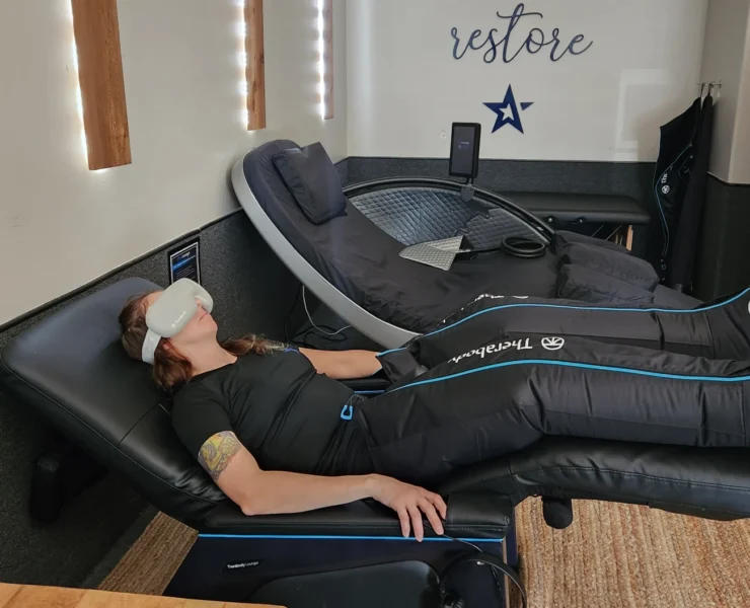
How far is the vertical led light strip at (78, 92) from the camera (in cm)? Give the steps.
Endpoints: (72, 35), (86, 168)
Real span: about 29.2 cm
Apparent span = sqrt((86 - 72)^2 + (168 - 35)^2) = 134 px
Focal length: about 690 px
Distance from the camera = focal length * real span / apparent span = 690 * 29.2 / 134 = 150.4 cm
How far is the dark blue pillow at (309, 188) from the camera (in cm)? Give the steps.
Endpoints: (292, 147), (331, 219)
Real span: about 30.3 cm
Apparent span = sqrt((331 - 292)^2 + (219 - 147)^2) = 82 px
Distance from the camera = focal length * real span / apparent span = 690 * 30.3 / 82 = 255.0 cm
